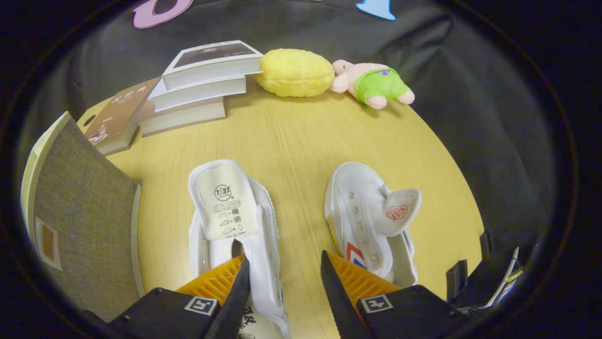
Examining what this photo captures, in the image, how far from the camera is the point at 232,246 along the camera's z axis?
125 millimetres

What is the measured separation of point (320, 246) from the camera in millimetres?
190

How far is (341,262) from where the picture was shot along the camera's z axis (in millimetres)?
117

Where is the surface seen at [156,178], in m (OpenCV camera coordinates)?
(-0.206, 0.010, 0.202)

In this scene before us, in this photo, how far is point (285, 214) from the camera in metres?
0.21

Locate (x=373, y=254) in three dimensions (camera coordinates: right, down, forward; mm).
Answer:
(64, 81, 131)

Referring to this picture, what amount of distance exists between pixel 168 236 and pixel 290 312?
17.3 cm

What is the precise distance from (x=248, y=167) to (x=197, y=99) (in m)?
0.17

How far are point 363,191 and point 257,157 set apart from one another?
154 millimetres

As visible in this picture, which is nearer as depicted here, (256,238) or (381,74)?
(256,238)

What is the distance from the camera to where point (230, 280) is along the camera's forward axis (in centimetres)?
8.6

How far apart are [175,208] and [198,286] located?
151 millimetres

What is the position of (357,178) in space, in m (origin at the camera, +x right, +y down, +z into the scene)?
(0.061, 0.010, 0.191)

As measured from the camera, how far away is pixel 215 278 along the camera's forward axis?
8.4cm

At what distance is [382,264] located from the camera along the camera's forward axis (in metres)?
0.12

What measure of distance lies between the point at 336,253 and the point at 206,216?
150mm

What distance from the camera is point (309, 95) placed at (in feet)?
1.15

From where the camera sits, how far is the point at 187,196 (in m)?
0.20

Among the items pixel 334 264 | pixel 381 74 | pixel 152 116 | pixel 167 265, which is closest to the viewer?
pixel 334 264

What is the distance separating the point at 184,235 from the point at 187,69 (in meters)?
0.28

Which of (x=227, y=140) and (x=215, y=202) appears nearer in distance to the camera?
(x=215, y=202)

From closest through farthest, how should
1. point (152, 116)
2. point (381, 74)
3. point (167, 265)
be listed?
point (167, 265), point (152, 116), point (381, 74)

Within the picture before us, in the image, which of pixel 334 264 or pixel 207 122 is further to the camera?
pixel 207 122
